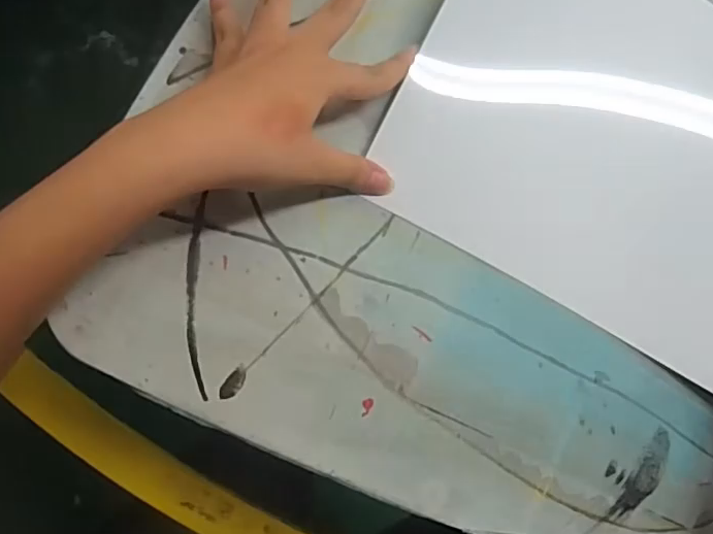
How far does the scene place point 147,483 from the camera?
417 millimetres

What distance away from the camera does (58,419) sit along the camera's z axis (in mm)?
415

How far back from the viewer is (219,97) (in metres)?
0.251

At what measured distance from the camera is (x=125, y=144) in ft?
0.759

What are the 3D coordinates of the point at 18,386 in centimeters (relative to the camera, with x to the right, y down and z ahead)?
(-24.9, 8.1, 41.2)

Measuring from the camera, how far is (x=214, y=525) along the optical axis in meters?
0.421

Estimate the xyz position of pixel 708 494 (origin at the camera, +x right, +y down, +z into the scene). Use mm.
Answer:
(236, 142, 353)

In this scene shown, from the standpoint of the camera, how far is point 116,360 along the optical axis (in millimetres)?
287

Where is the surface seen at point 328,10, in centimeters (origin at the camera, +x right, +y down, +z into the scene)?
(-1.3, -12.7, 29.3)

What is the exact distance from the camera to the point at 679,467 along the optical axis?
35.2 centimetres

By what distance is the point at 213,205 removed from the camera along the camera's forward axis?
30.8 cm

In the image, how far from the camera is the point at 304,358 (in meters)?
0.308
